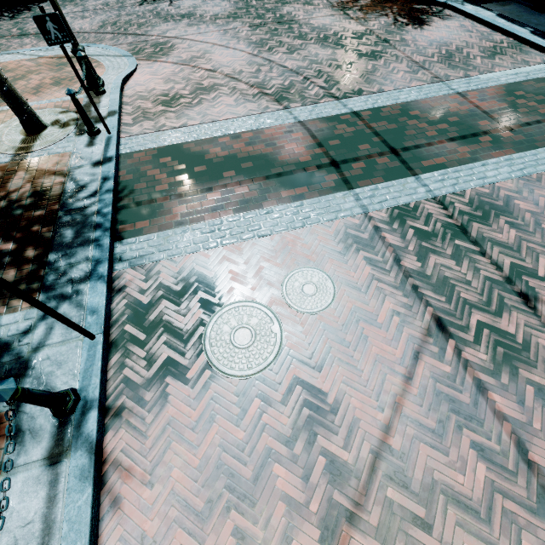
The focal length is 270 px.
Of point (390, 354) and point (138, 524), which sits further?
point (390, 354)

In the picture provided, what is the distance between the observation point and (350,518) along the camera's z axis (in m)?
2.54

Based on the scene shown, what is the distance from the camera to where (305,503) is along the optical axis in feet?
8.54

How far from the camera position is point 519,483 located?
2633 mm

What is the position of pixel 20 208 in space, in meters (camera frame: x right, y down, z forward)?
(-4.47, -1.14, 4.82)

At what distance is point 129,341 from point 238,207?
8.92 feet

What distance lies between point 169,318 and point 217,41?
10128 mm

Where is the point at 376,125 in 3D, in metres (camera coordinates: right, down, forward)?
(2.33, -3.28, 6.09)

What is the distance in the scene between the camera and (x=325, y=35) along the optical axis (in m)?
9.20

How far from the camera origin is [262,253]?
4.25 m

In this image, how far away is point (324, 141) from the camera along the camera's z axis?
5816mm

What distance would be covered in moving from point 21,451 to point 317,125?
7126 millimetres

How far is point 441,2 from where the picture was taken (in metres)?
10.3

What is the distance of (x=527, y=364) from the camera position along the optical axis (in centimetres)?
323

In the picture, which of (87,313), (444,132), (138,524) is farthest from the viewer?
(444,132)

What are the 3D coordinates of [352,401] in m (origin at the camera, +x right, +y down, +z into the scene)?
(0.90, 1.45, 3.07)

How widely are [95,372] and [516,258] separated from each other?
5.92 m

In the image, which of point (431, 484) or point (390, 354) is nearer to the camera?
point (431, 484)

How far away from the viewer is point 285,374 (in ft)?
10.7

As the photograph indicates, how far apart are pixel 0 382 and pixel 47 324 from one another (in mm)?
1384

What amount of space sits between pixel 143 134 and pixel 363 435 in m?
7.03

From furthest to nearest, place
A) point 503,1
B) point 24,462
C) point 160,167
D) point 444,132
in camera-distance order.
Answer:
point 503,1
point 444,132
point 160,167
point 24,462
